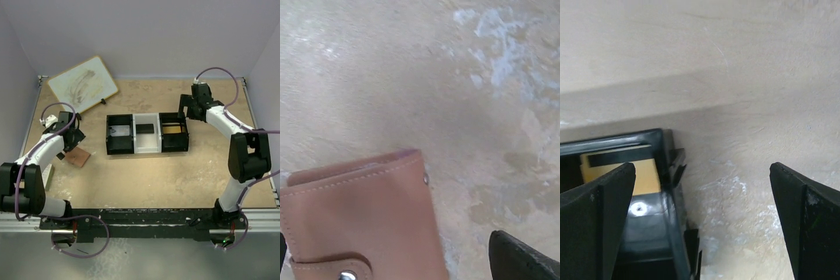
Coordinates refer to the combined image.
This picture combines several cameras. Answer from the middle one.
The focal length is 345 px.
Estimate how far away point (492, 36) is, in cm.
17.5
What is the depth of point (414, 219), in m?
0.178
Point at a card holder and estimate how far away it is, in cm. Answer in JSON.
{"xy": [366, 253], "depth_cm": 17.8}
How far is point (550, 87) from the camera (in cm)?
18.5
